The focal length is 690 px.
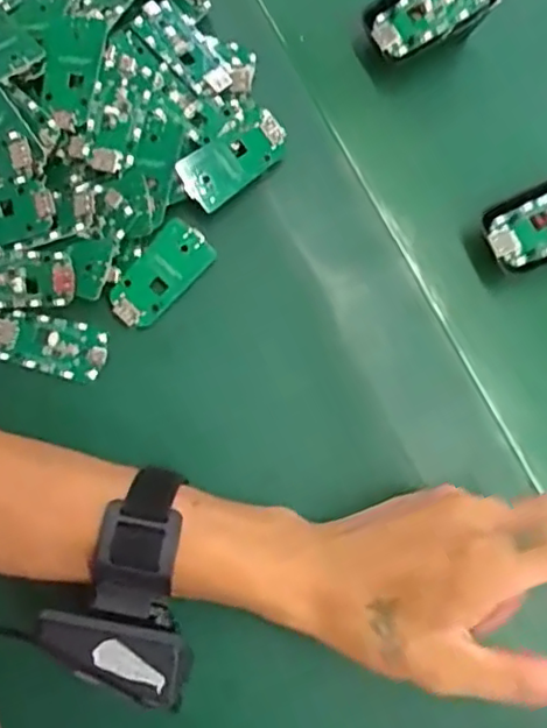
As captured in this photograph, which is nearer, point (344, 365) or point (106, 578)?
point (106, 578)

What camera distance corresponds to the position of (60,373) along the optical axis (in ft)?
1.201

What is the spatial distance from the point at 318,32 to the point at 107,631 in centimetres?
62.9

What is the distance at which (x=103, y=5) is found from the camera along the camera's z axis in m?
0.373

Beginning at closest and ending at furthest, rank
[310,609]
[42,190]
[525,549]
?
[525,549], [310,609], [42,190]

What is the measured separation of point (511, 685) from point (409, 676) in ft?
0.126

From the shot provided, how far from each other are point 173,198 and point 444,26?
18.7 centimetres

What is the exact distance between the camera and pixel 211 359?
1.233 ft

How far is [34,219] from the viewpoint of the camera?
0.354 metres

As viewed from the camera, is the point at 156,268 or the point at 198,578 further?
the point at 156,268

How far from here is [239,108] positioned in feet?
1.265

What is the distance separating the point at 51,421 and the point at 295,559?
149 mm

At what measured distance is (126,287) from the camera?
37.1 centimetres

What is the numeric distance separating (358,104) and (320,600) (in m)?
0.682

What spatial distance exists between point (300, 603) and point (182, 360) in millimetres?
139

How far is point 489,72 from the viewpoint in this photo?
0.909 metres

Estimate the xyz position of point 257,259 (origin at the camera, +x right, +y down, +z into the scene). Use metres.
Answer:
(-0.010, -0.059, 0.382)

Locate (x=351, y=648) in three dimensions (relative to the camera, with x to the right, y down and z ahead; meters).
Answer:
(0.032, 0.120, 0.305)

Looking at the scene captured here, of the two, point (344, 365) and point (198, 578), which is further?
point (344, 365)

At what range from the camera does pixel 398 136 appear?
2.862ft

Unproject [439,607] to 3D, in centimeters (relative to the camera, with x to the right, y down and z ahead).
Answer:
(6.4, 9.6, 28.7)

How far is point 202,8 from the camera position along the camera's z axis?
39.5cm

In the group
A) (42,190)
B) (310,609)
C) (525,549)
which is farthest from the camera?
(42,190)
